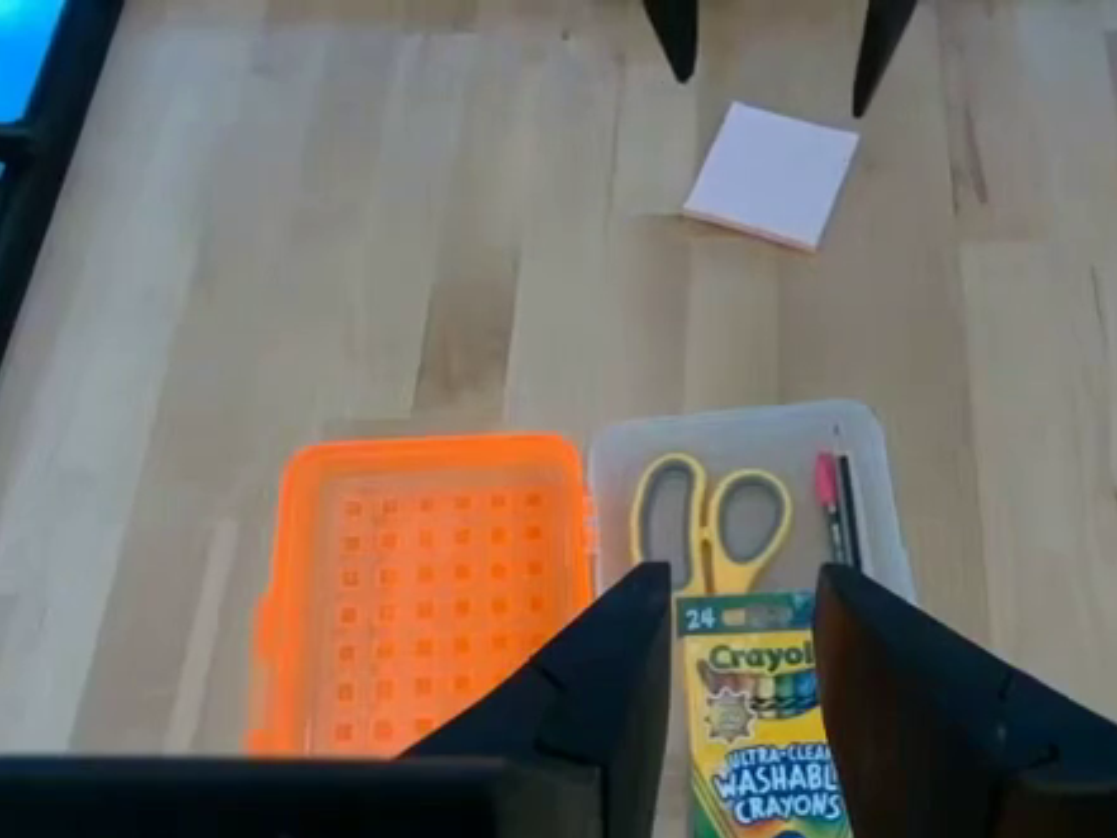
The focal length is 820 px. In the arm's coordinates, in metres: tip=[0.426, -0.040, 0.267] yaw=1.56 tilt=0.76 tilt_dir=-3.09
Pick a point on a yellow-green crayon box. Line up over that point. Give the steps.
Yellow-green crayon box: pixel (758, 745)
Spot straight below the gripper: (738, 743)
Error right in the image ≈ 0.008 m
Error up in the image ≈ -0.001 m
Image right, in the arm's axes = (cos(yaw), sin(yaw)) = (cos(1.56), sin(1.56)) = (0.011, 1.000)
Image up, in the arm's axes = (-sin(yaw), cos(yaw)) = (-1.000, 0.011)
Move = error right × image right + error up × image up = 0.008 × (0.011, 1.000) + (-0.001) × (-1.000, 0.011) = (0.001, 0.008) m
Goal = tip + move = (0.426, -0.040) + (0.001, 0.008) = (0.427, -0.032) m
Distance to move = √(0.001² + 0.008²) = 0.008 m
Lined up to begin with (within 0.02 m)? 0.008 < 0.02, so yes
